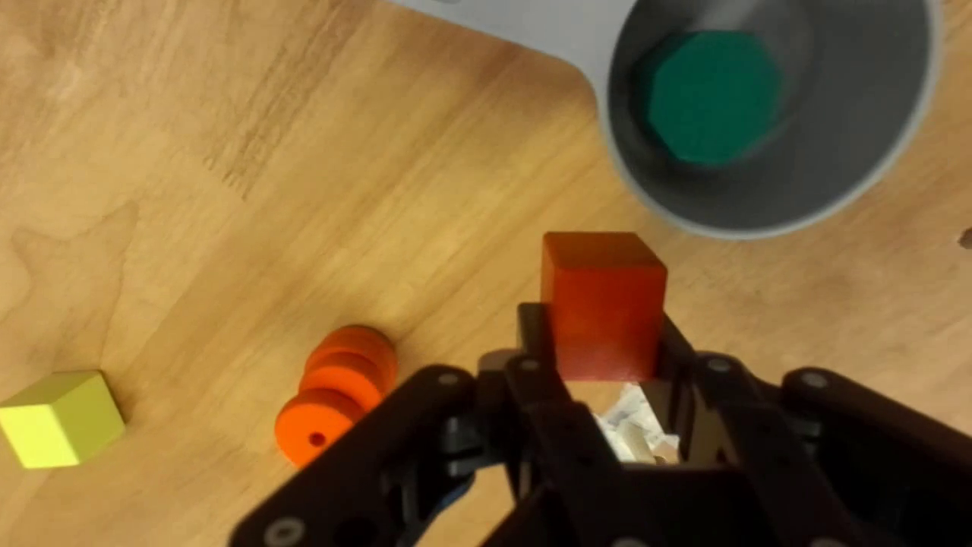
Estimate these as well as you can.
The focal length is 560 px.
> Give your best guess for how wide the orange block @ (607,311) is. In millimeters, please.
29 mm.
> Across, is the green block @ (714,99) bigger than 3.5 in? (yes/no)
No.
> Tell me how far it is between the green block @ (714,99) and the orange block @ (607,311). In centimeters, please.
7.8 cm.
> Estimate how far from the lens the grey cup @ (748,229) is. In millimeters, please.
166 mm.
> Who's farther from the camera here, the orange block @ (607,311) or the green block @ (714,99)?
The green block.
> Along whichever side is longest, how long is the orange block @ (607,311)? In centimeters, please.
4.3 cm.
